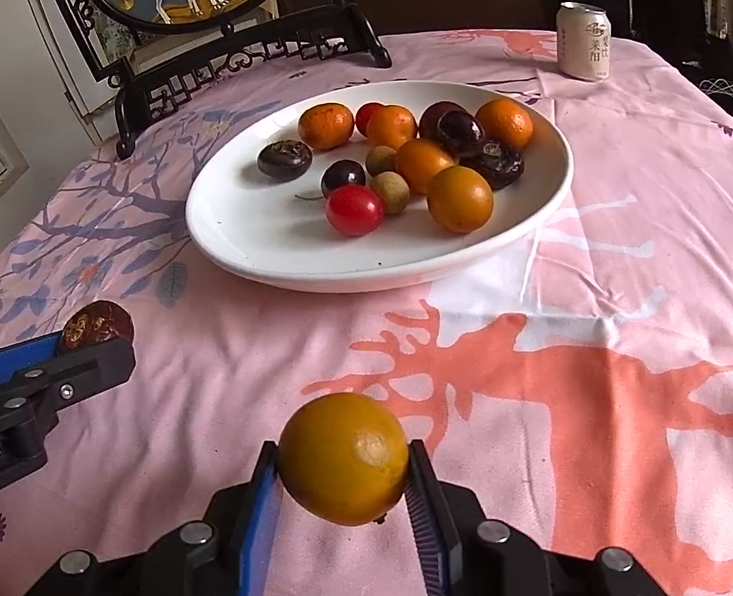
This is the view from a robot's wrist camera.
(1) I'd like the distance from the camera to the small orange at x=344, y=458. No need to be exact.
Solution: The small orange at x=344, y=458 has a depth from the camera of 0.10 m.
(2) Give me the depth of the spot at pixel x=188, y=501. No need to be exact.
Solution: The spot at pixel x=188, y=501 appears at a camera distance of 0.16 m.
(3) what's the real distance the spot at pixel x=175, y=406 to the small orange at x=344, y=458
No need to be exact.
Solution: A string stretched from the spot at pixel x=175, y=406 to the small orange at x=344, y=458 would measure 0.14 m.
